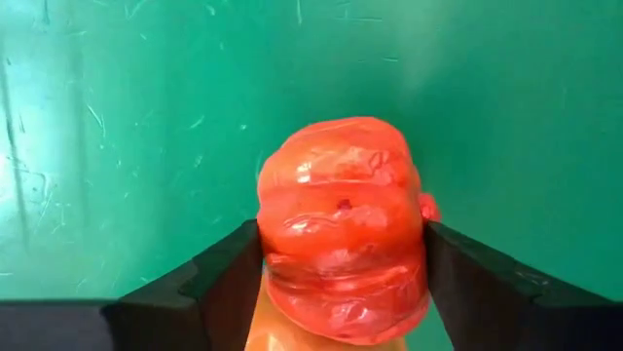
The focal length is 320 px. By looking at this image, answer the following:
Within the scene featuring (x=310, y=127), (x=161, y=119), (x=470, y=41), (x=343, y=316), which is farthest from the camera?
(x=161, y=119)

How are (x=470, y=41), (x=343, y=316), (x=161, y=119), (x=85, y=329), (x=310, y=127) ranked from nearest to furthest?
(x=85, y=329) < (x=343, y=316) < (x=310, y=127) < (x=470, y=41) < (x=161, y=119)

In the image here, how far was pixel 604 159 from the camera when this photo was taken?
140mm

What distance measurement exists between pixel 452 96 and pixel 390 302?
9.6cm

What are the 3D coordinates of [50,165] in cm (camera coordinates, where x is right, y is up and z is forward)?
(-15.4, 0.8, 18.2)

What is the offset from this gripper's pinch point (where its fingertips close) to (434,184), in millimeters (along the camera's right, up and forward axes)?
(49, 16, 44)

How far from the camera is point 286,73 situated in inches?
5.78

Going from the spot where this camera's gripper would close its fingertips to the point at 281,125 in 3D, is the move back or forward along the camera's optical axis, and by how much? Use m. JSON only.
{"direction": "forward", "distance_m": 0.046}

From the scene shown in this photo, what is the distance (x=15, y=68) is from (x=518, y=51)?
24.7 cm

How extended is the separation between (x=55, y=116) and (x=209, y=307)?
173 millimetres

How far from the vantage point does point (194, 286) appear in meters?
0.06

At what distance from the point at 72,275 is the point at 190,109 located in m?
0.15

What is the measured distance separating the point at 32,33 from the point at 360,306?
0.664 ft

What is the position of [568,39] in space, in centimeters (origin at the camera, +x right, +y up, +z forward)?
(10.4, 5.7, 12.7)

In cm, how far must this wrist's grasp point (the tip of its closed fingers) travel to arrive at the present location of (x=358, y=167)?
2.6

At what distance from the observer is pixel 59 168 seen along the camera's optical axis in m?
0.18

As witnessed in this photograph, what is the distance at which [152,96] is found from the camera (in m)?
0.16

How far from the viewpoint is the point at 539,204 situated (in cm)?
15.0

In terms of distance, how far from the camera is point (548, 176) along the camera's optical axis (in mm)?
146

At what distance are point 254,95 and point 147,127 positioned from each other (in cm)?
6.2

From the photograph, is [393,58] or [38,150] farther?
[38,150]

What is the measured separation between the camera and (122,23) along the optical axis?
0.494 feet

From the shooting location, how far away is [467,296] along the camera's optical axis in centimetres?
7.7

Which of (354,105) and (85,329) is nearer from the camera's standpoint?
(85,329)

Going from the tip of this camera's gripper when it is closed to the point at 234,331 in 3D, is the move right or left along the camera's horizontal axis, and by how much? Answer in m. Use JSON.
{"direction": "left", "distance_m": 0.030}

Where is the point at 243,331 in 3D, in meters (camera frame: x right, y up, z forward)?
(-0.019, -0.041, 0.085)

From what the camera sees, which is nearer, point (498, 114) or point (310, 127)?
point (310, 127)
